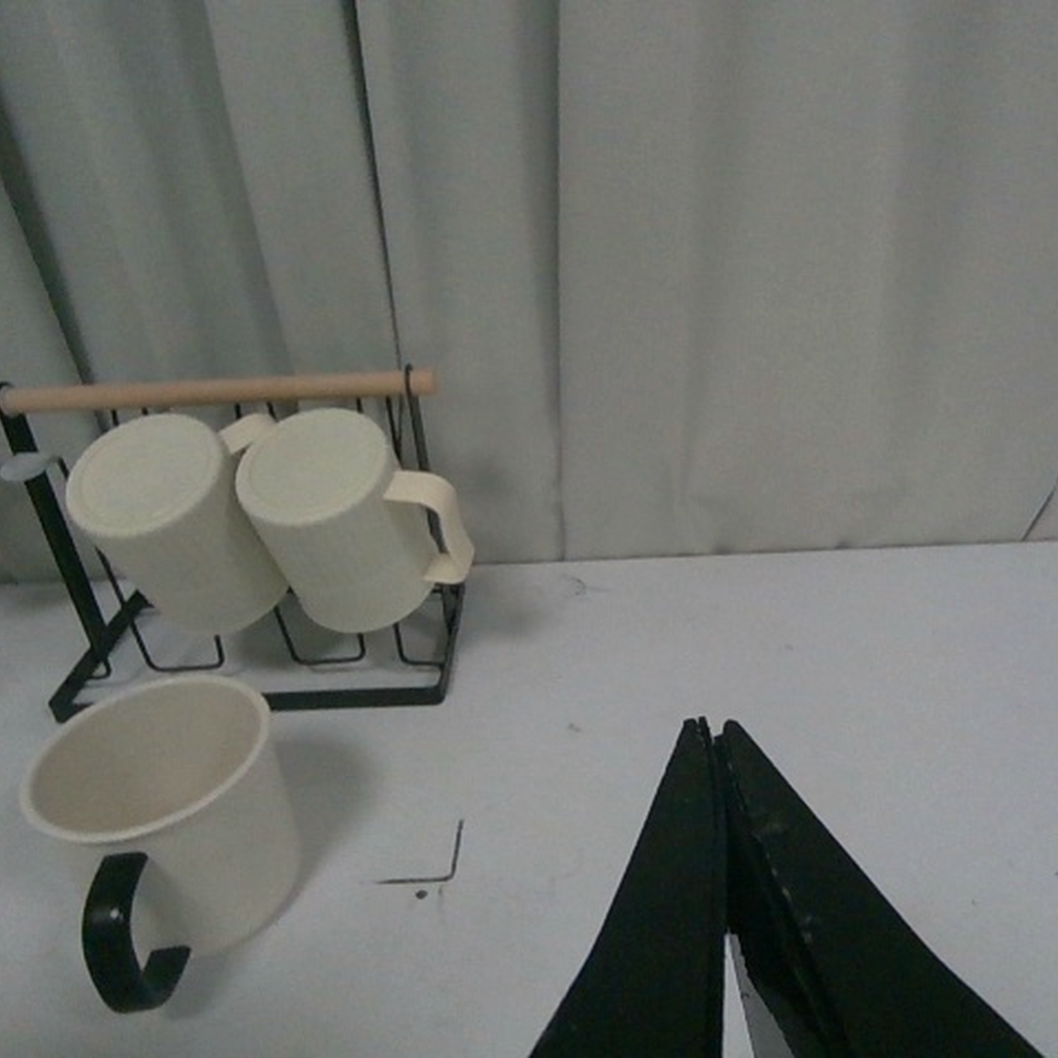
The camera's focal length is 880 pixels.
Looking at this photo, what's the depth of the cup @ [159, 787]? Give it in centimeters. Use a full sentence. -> Along the camera's viewing axis, the cup @ [159, 787] is 40.1 cm out.
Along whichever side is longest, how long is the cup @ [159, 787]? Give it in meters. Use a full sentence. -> The object referred to as the cup @ [159, 787] is roughly 0.118 m long.
